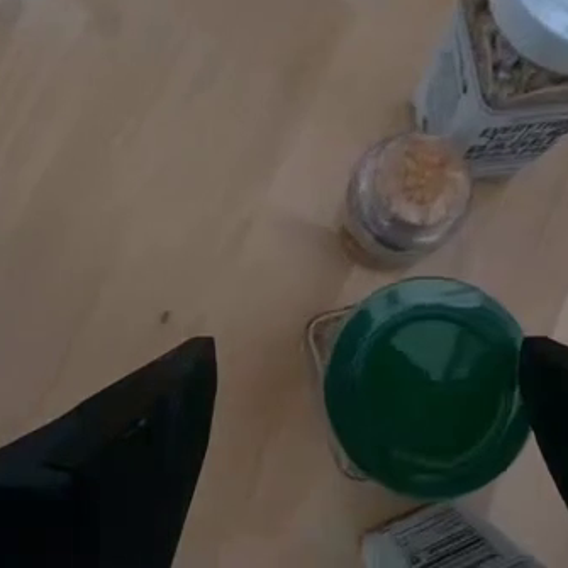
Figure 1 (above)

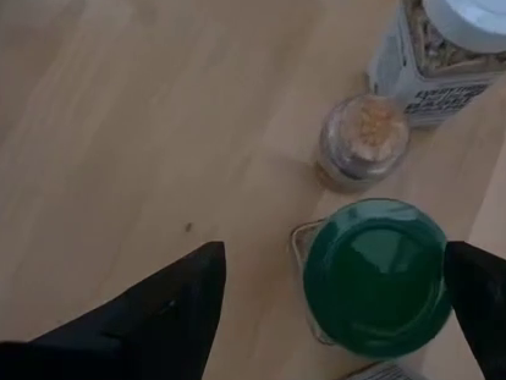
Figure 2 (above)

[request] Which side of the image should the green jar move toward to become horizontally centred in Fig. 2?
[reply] left
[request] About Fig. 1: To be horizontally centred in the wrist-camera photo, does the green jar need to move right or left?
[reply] left
